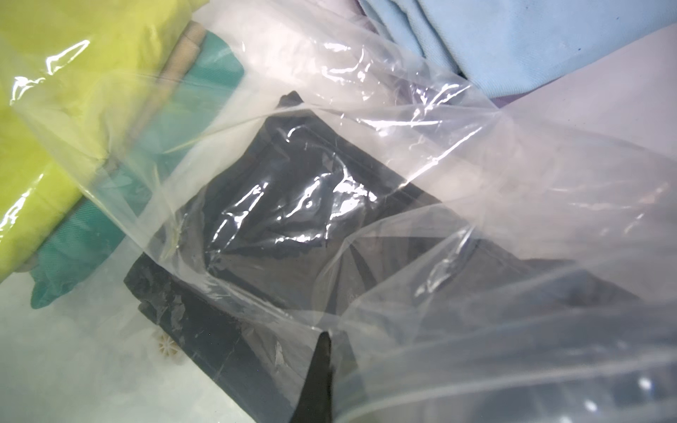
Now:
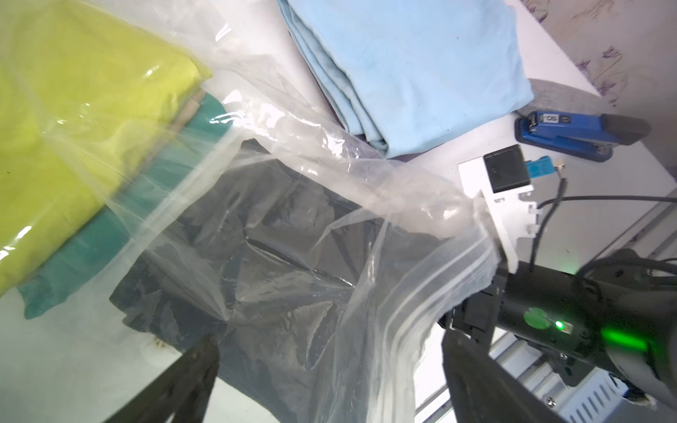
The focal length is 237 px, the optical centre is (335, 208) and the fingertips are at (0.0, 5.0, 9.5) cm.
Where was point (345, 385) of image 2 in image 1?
out of view
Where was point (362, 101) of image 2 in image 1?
[425, 10]
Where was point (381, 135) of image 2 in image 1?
[458, 67]
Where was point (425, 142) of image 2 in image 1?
[533, 74]
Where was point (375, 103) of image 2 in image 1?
[448, 11]
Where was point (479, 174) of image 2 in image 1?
out of view
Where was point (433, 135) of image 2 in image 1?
[551, 60]
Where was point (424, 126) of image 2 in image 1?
[535, 44]
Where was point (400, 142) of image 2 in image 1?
[490, 77]
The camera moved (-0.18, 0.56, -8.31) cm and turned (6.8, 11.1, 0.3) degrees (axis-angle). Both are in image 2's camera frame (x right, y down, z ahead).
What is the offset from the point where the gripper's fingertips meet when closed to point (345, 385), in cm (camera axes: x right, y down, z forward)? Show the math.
Same point in image 1: out of view, so can't triangulate
Depth: about 22.0 cm
Right of the camera: about 1.0 cm
Down from the camera: about 15.3 cm
From the fingertips = (right, down, depth) - fingertips = (1.0, 15.3, 22.0) - (0.0, 5.0, 9.5) = (1.0, 10.3, 12.5) cm
Would the fingertips close on that exact spot? no
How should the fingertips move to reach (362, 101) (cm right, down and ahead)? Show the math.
Same point in image 1: (425, 10)
Lens distortion: small
Corrected for the turn = (425, 10) rotated by (-6.8, -11.1, -0.3) degrees = (370, 61)
Parallax in y = 61 - 101 = -40 px
Pixels from centre = 61 - 208 = -147 px
Depth = (focal length * move down - pixels from centre * move ahead) / parallax = (237 * 0.56 - (-147) * (-8.31)) / (-40) = (132.72 - 1221.57) / (-40) = -1088.85 / (-40) = 27.2 cm
Right of the camera: about 3.1 cm
Down from the camera: about -11.5 cm
From the fingertips = (right, down, depth) - fingertips = (3.1, -11.5, 27.2) - (0.0, 5.0, 9.5) = (3.1, -16.5, 17.7) cm
Would the fingertips close on that exact spot? no
